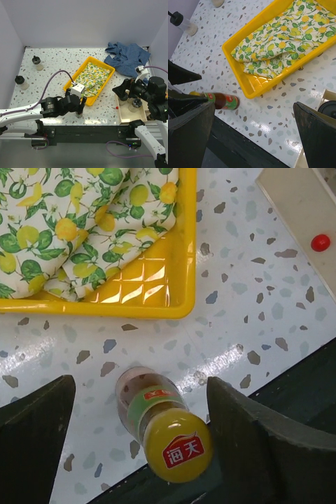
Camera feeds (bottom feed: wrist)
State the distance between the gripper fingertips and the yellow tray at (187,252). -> roughly 16.4 centimeters
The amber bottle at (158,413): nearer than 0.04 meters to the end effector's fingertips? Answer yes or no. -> yes
